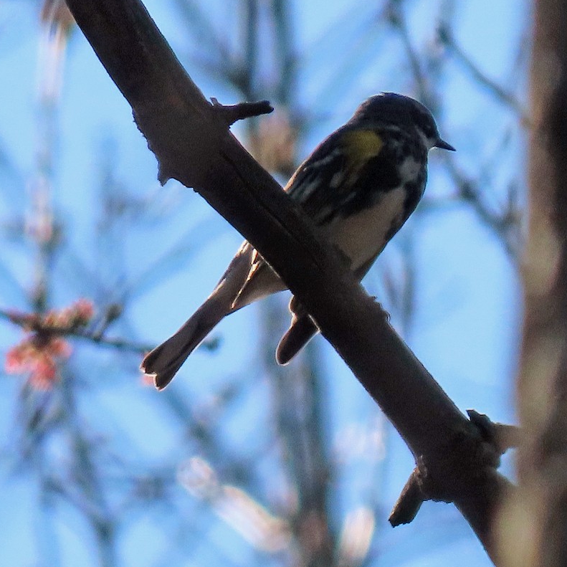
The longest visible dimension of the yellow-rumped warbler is 12.5 centimetres.
